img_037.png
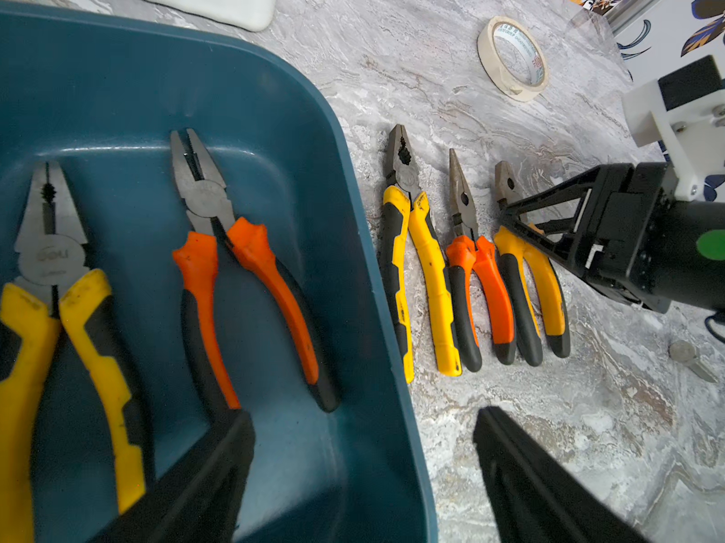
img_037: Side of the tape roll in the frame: right.
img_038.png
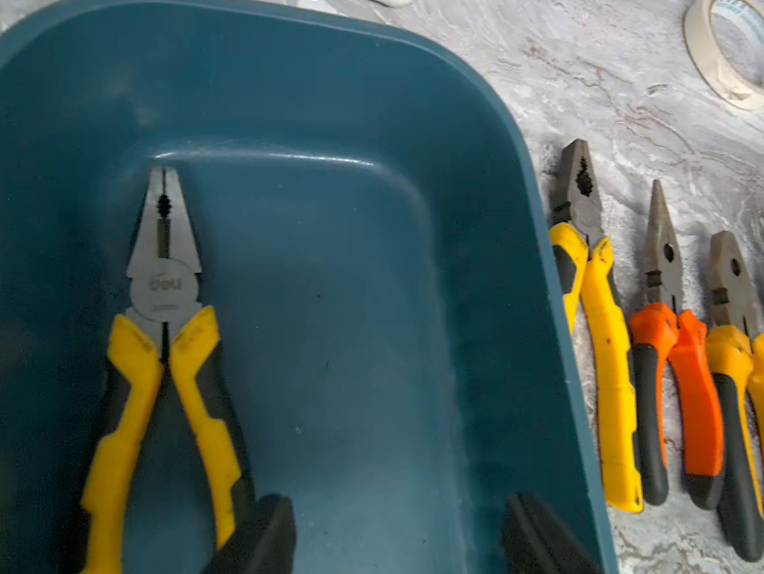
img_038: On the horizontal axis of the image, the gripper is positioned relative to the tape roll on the left.
